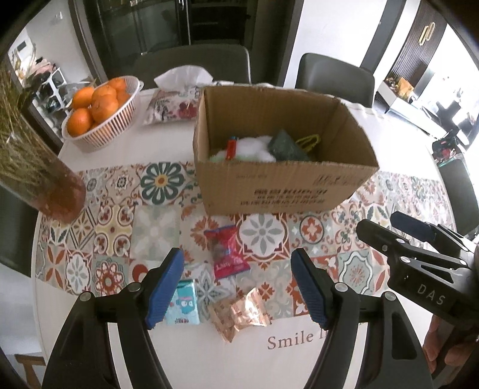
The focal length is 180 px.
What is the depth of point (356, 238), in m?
0.311
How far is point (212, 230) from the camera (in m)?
0.282
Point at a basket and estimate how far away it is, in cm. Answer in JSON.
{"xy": [110, 126], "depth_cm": 32.9}
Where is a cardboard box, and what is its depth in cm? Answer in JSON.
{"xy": [269, 191], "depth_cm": 23.1}
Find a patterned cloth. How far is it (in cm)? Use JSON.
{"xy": [266, 233], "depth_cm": 30.7}
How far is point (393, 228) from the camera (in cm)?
32.1
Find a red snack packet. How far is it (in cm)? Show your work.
Pixel: (228, 254)
Edges: (219, 227), (233, 274)
Size in pixels = √((233 − 219)² + (274 − 227)²) = 49 px
True size ≈ 7.6 cm
Distance from the camera = focal length × true size ÷ size in pixels = 180 × 7.6 ÷ 49 = 27.9 cm
